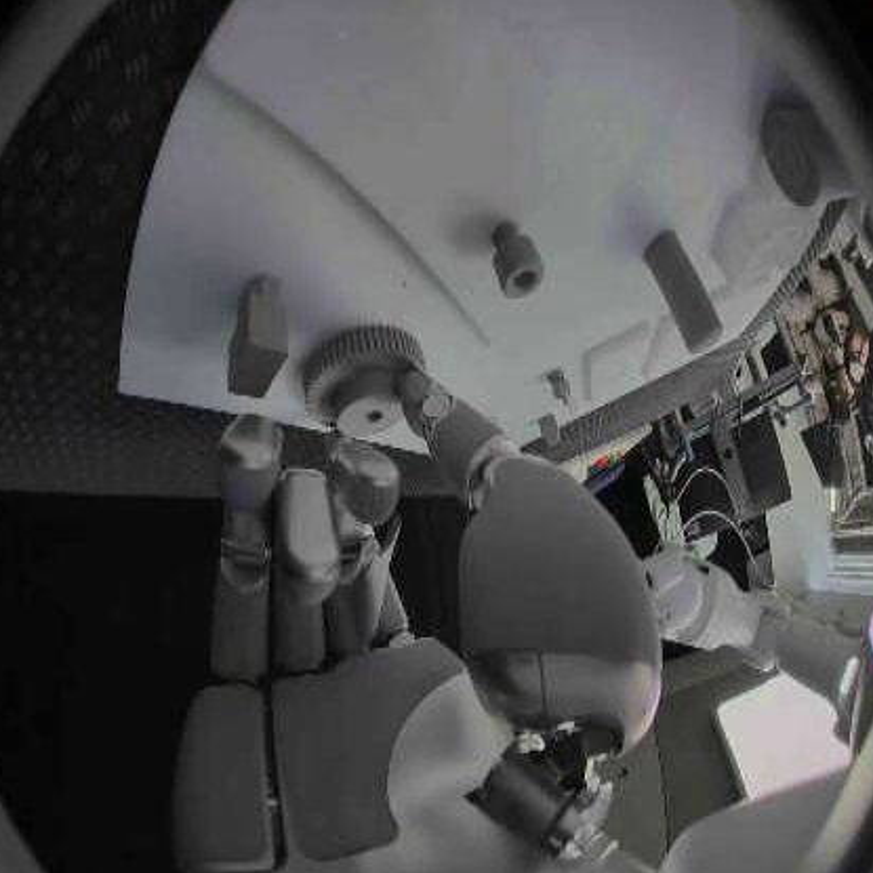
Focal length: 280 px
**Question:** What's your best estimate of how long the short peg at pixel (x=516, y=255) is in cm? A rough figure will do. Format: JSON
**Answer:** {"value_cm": 2}

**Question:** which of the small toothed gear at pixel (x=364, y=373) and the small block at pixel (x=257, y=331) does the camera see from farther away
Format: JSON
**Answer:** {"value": "small toothed gear"}

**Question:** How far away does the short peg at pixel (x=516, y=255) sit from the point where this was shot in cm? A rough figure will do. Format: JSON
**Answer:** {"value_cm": 6}

